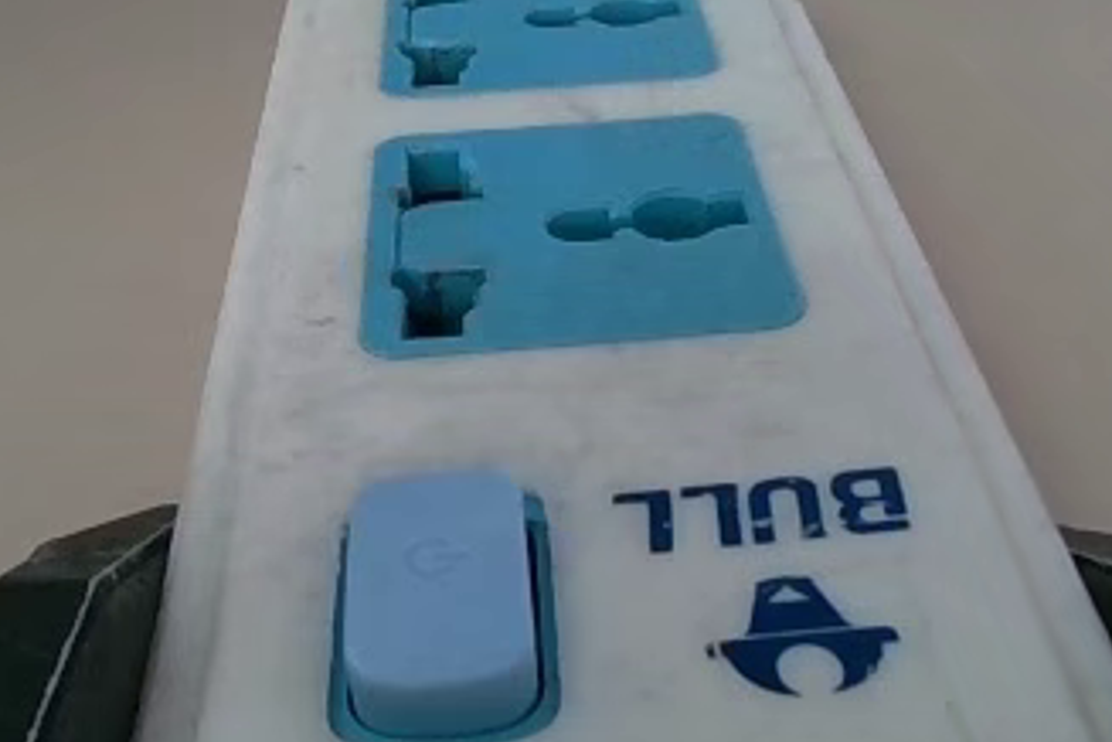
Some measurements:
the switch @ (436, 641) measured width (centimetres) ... 1.0
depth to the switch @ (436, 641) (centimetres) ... 7.1
